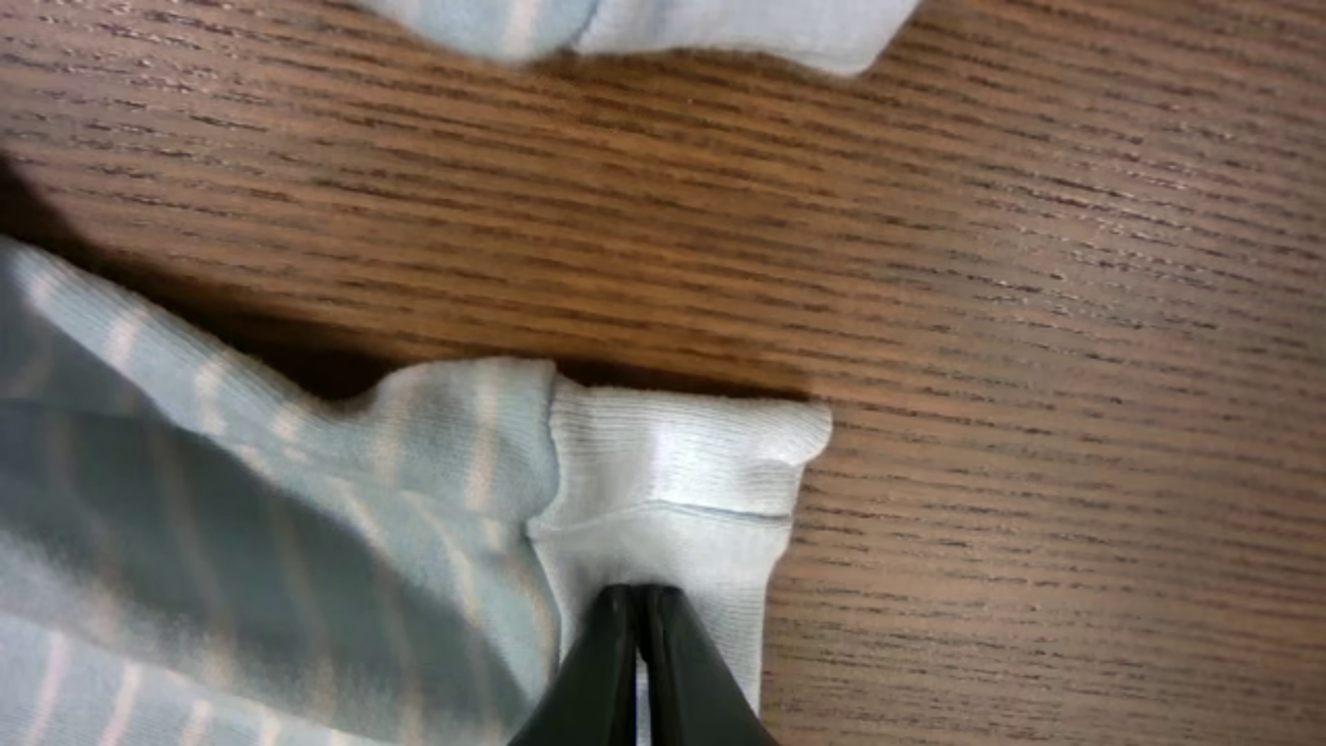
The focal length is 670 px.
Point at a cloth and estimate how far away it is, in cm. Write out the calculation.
Location: (831, 34)
Endpoints: (429, 37), (889, 37)
Apparent span = 889 - 429 = 460 px
True span: about 4.6 cm
Distance from the camera = focal length * true span / apparent span = 670 * 4.6 / 460 = 6.7 cm
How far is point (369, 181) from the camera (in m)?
0.072
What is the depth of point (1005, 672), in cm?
10.7
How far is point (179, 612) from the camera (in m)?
0.087
